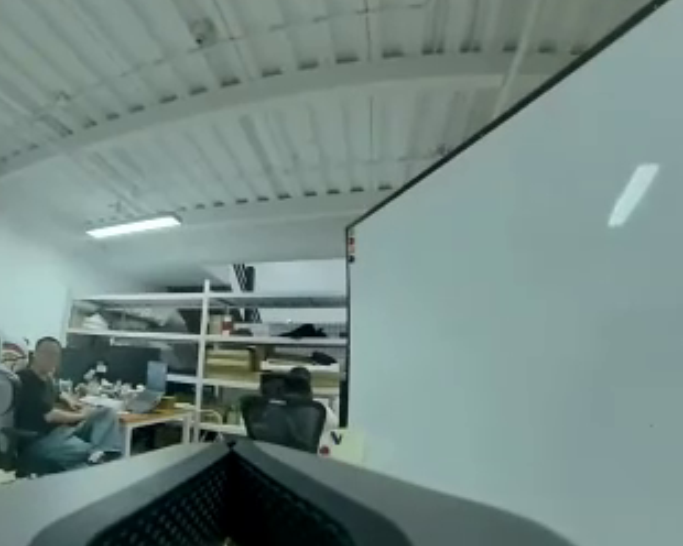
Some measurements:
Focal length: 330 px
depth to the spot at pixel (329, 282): 5.43 metres.
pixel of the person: (40, 381)
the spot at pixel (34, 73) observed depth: 1.32 metres.
